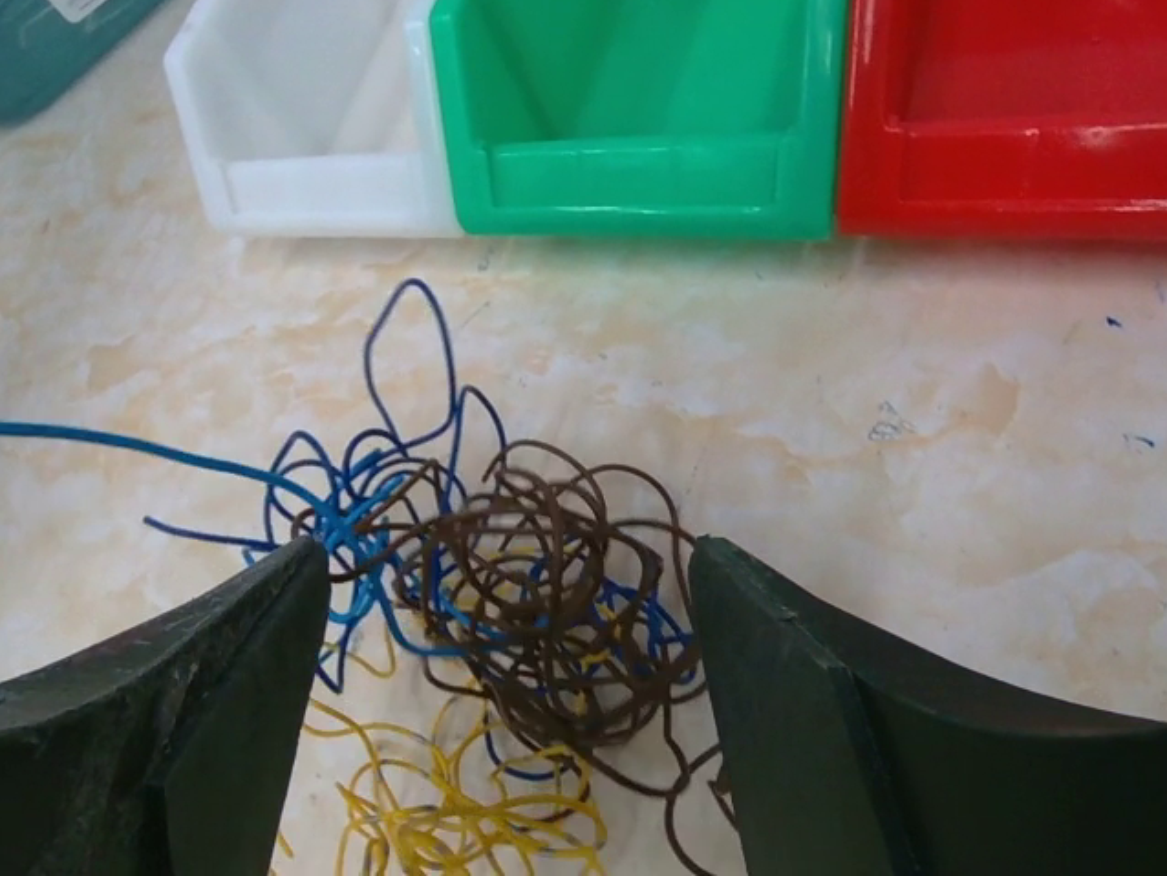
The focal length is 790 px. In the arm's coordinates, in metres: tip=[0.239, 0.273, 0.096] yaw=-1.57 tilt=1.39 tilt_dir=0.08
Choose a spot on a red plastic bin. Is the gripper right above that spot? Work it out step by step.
Red plastic bin: pixel (1096, 117)
Where the gripper would land: (631, 652)
Offset right in the picture ≈ 0.131 m
Offset up in the picture ≈ 0.100 m
Picture right, in the arm's axes = (cos(yaw), sin(yaw)) = (cos(-1.57), sin(-1.57)) = (0.001, -1.000)
Picture up, in the arm's axes = (-sin(yaw), cos(yaw)) = (1.000, 0.001)
Move = offset right × picture right + offset up × picture up = 0.131 × (0.001, -1.000) + 0.100 × (1.000, 0.001) = (0.100, -0.131) m
Goal = tip + move = (0.239, 0.273) + (0.100, -0.131) = (0.339, 0.142) m
Length of the move = √(0.100² + (-0.131)²) = 0.165 m
Lined up (within 0.02 m)? 0.165 ≥ 0.02, so no
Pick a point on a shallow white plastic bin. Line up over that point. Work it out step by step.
Shallow white plastic bin: pixel (299, 72)
Where the gripper would land: (631, 652)
Offset right in the picture ≈ -0.120 m
Offset up in the picture ≈ 0.249 m
Picture right, in the arm's axes = (cos(yaw), sin(yaw)) = (cos(-1.57), sin(-1.57)) = (0.001, -1.000)
Picture up, in the arm's axes = (-sin(yaw), cos(yaw)) = (1.000, 0.001)
Move = offset right × picture right + offset up × picture up = -0.120 × (0.001, -1.000) + 0.249 × (1.000, 0.001) = (0.249, 0.120) m
Goal = tip + move = (0.239, 0.273) + (0.249, 0.120) = (0.488, 0.393) m
Length of the move = √(0.249² + 0.120²) = 0.276 m
Lined up already (within 0.02 m)? 0.276 ≥ 0.02, so no
